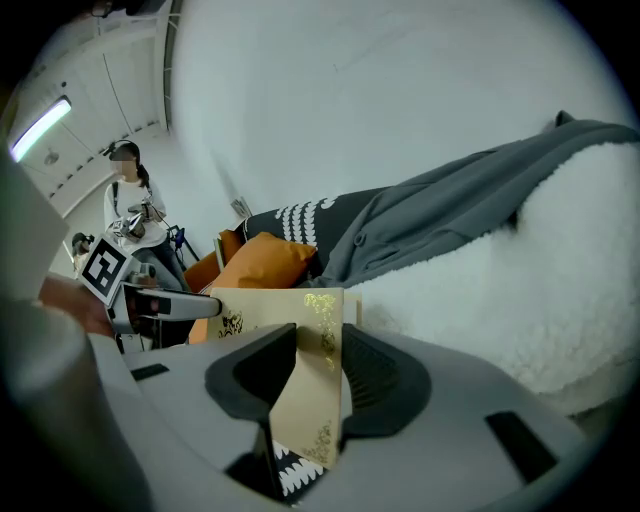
- depth of the point at (x=292, y=281)
Give it in centimetres.
- 43.2 centimeters.
- Find the depth of the point at (x=340, y=291). Give it in centimetres.
- 10.6 centimeters.
- Give me the range from the camera to the point at (x=324, y=184). Give it in centimetres.
- 40.9 centimeters.
- The point at (x=221, y=163) and the point at (x=380, y=123): which of them is farther from the lens?
- The point at (x=221, y=163).
